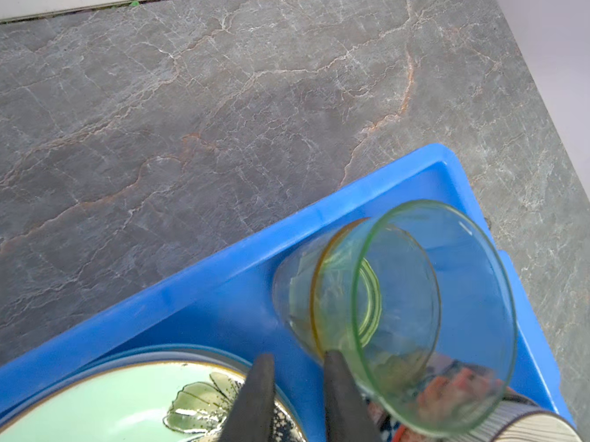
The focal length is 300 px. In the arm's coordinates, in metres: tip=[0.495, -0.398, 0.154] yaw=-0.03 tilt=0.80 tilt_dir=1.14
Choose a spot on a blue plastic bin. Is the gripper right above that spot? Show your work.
Blue plastic bin: pixel (186, 290)
Going straight down, the gripper lands at: (223, 325)
Gap right in the image: about -0.031 m
Gap up in the image: about 0.024 m
Image right, in the arm's axes = (cos(yaw), sin(yaw)) = (cos(-0.03), sin(-0.03)) = (1.000, -0.030)
Image up, in the arm's axes = (-sin(yaw), cos(yaw)) = (0.030, 1.000)
Move = gap right * image right + gap up * image up = -0.031 * (1.000, -0.030) + 0.024 * (0.030, 1.000) = (-0.030, 0.025) m
Target = tip + move = (0.495, -0.398) + (-0.030, 0.025) = (0.465, -0.373) m
Distance to move = sqrt((-0.030)^2 + 0.025^2) = 0.039 m
Lined up (within 0.02 m)? 0.039 >= 0.02, so no
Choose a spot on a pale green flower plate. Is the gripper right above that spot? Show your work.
Pale green flower plate: pixel (104, 418)
Going straight down, the gripper lands at: (223, 325)
Gap right in the image: about -0.062 m
Gap up in the image: about -0.034 m
Image right, in the arm's axes = (cos(yaw), sin(yaw)) = (cos(-0.03), sin(-0.03)) = (1.000, -0.030)
Image up, in the arm's axes = (-sin(yaw), cos(yaw)) = (0.030, 1.000)
Move = gap right * image right + gap up * image up = -0.062 * (1.000, -0.030) + (-0.034) * (0.030, 1.000) = (-0.063, -0.032) m
Target = tip + move = (0.495, -0.398) + (-0.063, -0.032) = (0.432, -0.430) m
Distance to move = sqrt((-0.063)^2 + (-0.032)^2) = 0.071 m
Lined up (within 0.02 m)? 0.071 >= 0.02, so no
